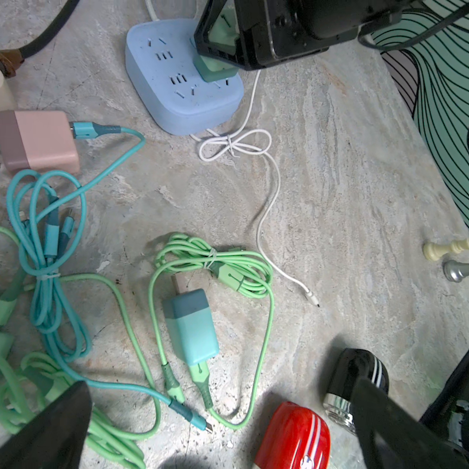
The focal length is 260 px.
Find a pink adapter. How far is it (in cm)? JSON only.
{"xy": [37, 139], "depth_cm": 18.6}
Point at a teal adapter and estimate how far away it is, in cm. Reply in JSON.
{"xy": [192, 329], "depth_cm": 18.3}
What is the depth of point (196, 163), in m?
0.263
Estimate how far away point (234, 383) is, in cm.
22.5
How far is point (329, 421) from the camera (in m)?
0.250
